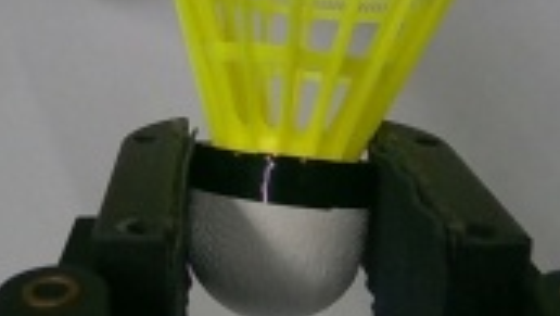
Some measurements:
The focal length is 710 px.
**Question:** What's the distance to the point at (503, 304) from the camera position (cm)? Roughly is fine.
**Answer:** 7 centimeters

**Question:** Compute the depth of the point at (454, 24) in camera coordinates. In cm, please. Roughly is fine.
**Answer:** 21 centimeters

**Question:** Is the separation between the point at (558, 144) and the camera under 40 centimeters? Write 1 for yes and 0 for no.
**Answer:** 1

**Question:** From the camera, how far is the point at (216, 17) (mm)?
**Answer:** 74 millimeters

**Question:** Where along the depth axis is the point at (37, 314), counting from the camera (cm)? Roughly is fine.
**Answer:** 6 centimeters

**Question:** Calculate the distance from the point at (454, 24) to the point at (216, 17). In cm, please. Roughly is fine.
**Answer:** 15 centimeters

